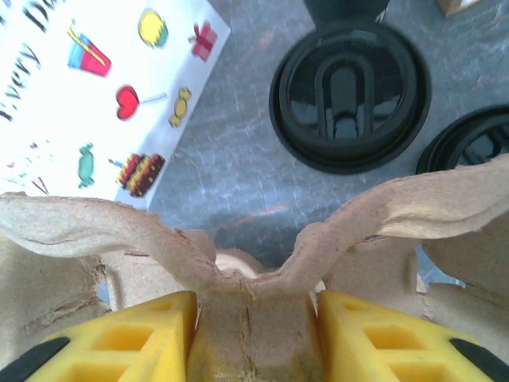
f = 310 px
width (the black lid at pixel x=351, y=89) = 8.3 cm.
the black lid at pixel x=351, y=89 depth value = 16.2 cm.
